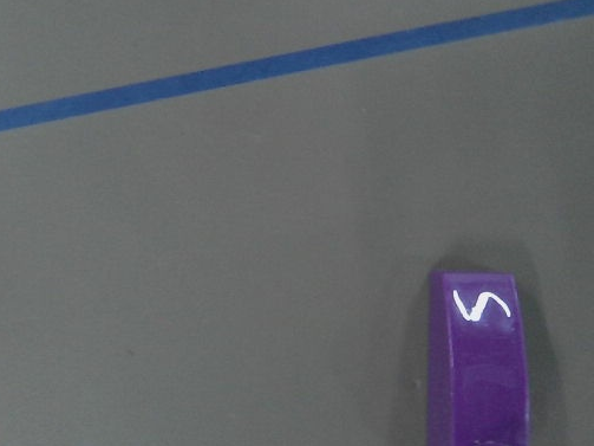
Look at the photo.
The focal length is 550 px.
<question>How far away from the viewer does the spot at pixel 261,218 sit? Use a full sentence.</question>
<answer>The distance from the camera to the spot at pixel 261,218 comes out to 26.1 centimeters.</answer>
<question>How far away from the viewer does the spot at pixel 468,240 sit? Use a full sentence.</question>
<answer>The distance from the camera to the spot at pixel 468,240 comes out to 26.3 centimeters.</answer>
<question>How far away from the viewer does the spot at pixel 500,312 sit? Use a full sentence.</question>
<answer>The distance from the camera to the spot at pixel 500,312 comes out to 22.9 centimeters.</answer>
